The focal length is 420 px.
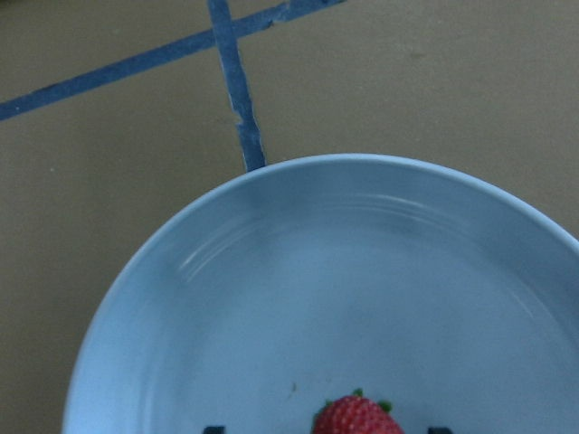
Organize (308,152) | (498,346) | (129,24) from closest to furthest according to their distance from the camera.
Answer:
(498,346), (308,152), (129,24)

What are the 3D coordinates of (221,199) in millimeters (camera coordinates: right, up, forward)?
(-26, 6, 159)

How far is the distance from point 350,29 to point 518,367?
15.1cm

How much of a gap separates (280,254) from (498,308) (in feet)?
0.268

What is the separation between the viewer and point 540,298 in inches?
5.65

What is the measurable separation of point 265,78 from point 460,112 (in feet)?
0.278

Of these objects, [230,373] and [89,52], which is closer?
[230,373]

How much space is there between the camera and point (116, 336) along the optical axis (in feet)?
0.536

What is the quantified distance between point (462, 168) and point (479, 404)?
87 millimetres

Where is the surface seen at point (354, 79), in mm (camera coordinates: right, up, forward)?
(27, 59, 181)

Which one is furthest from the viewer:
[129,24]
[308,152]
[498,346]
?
[129,24]

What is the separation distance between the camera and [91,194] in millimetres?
195

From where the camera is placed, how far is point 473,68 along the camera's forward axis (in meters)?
0.172

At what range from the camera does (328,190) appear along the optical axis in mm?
156

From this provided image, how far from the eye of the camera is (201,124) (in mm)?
191

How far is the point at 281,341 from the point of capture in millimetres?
162

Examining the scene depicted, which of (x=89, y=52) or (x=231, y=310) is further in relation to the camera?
(x=89, y=52)

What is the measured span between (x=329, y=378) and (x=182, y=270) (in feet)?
0.232

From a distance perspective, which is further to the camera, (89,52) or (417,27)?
(89,52)

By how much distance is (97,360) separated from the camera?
16.2 cm

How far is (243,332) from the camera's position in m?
0.165

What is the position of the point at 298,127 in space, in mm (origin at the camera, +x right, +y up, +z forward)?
(4, 39, 182)
